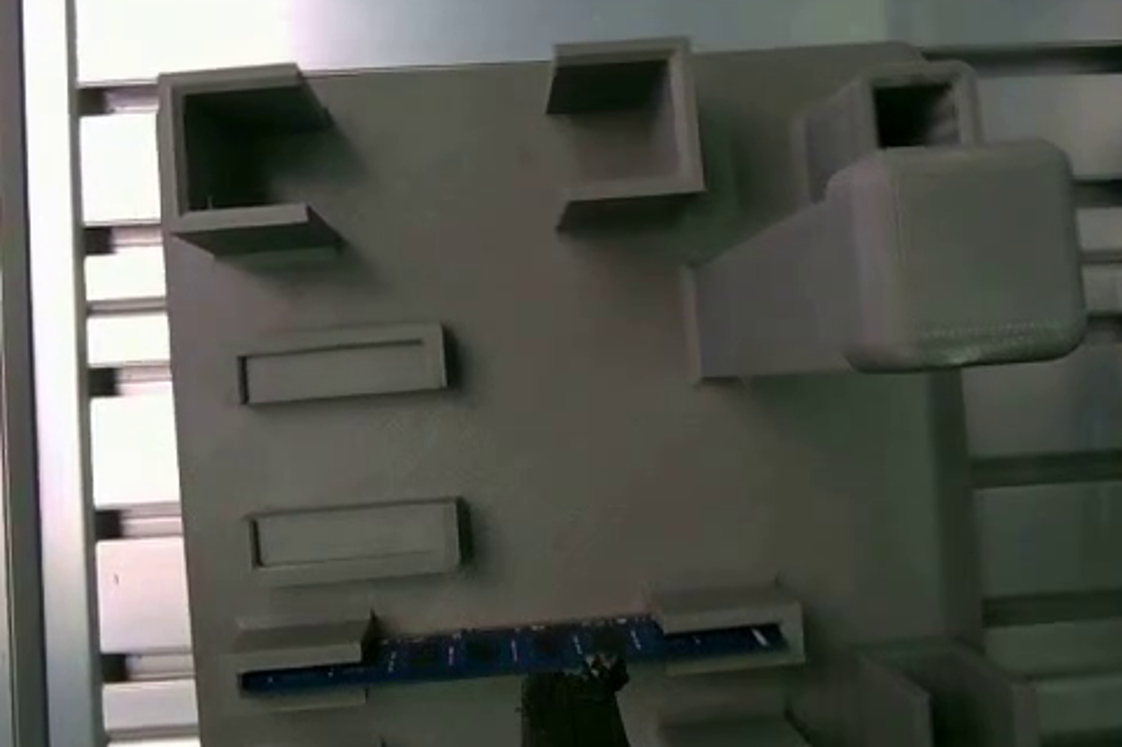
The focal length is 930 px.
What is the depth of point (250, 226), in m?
0.217
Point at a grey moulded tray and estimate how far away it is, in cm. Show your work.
Position in the image: (506, 394)
Opposite edges: (179, 438), (961, 421)
Apparent size = sqrt((961 - 179)^2 + (438 - 421)^2) = 782 px
Actual size ≈ 21.7 cm
Depth = focal length * actual size / apparent size = 930 * 21.7 / 782 = 25.8 cm
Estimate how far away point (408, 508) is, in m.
0.243
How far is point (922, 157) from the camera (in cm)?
11.9
